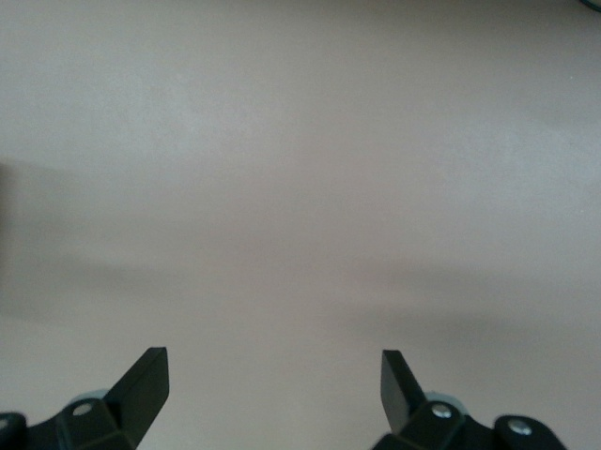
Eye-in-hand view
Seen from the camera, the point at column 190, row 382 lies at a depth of 58.3 centimeters.
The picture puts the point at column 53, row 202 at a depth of 55.2 centimeters.
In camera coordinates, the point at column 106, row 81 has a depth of 52.8 centimeters.
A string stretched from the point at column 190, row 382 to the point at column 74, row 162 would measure 38.6 centimeters.
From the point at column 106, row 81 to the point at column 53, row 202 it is 20.3 centimeters.
